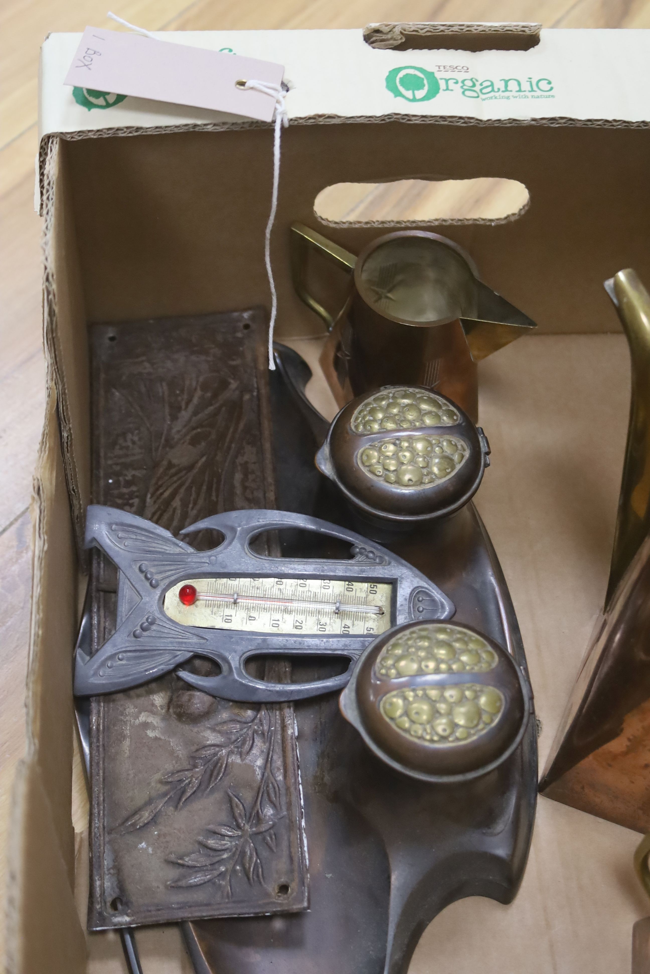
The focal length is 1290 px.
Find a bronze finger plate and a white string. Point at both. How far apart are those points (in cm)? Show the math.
Bronze finger plate: at (171, 733), depth ≈ 54.7 cm
White string: at (276, 165), depth ≈ 58.7 cm
Difference across the image ≈ 25.5 cm
Depth difference = 58.7 - 54.7 = 4.0 cm
Straight-line distance = √(difference across the image² + depth difference²) = √(25.5² + 4.0²) = 25.8 cm
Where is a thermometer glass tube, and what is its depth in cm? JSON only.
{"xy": [282, 606], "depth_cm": 56.2}
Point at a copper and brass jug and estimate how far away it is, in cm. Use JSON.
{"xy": [408, 315], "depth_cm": 65.6}
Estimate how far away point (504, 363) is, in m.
0.719
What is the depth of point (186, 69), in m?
0.573
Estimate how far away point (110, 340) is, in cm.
66.4
